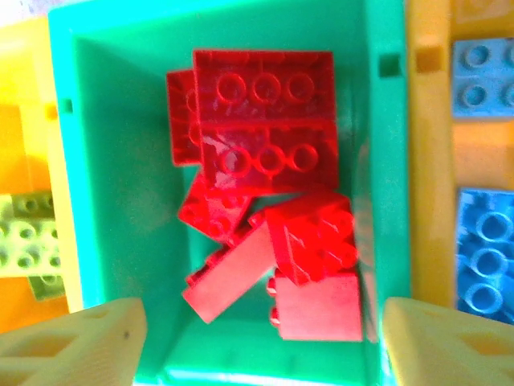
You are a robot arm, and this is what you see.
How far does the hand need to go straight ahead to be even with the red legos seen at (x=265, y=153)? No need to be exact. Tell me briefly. 7 centimeters in the pointing direction.
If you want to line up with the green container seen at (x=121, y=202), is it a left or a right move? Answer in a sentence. The answer is left.
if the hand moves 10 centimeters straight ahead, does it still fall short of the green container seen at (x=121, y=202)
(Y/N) N
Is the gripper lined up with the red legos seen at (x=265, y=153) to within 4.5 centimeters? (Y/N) Y
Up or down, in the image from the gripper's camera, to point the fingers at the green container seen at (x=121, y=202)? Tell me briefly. Up in the wrist-cam view.
